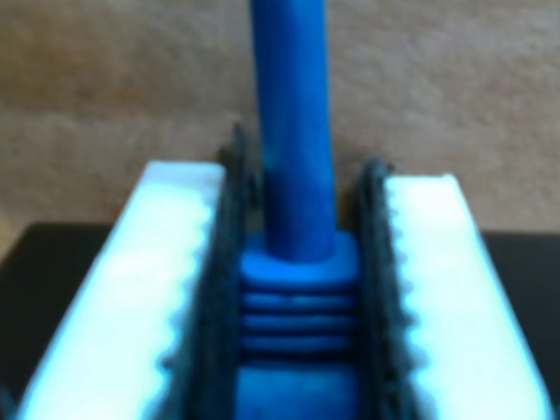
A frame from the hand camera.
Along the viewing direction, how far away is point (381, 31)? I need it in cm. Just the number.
8.9
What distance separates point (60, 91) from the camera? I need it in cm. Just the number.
9.3
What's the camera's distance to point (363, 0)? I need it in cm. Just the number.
8.8
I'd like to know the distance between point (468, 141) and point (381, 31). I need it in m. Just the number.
0.015
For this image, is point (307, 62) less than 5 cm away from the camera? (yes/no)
No
